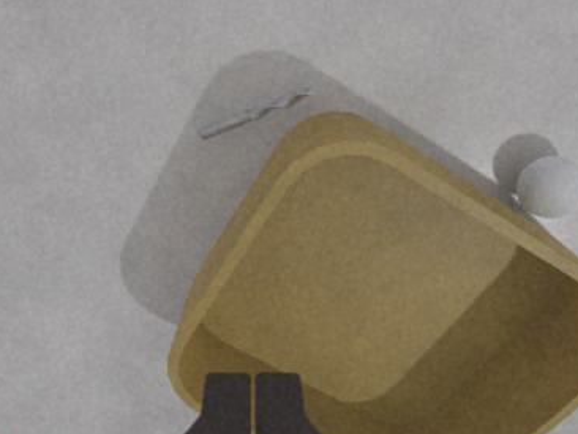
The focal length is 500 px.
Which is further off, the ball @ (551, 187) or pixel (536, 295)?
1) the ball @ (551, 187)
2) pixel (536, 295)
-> 2
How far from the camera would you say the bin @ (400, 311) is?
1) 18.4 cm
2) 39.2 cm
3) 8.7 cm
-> 2
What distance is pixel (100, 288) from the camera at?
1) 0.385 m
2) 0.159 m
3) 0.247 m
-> 1
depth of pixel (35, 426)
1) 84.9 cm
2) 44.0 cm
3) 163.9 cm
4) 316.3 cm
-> 2
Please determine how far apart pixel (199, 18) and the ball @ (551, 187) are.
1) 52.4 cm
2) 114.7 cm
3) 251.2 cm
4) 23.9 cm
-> 4
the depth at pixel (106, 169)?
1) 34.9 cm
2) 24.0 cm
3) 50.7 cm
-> 1
